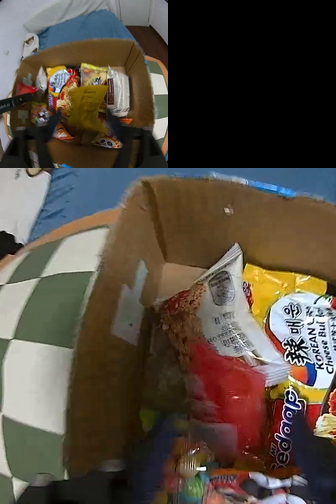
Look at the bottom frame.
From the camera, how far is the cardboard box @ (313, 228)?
12.9 cm
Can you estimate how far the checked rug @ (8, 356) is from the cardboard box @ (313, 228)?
28.0 cm
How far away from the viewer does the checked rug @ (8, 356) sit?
22.8 cm
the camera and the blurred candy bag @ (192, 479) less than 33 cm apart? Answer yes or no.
yes
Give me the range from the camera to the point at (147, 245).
16.8 cm
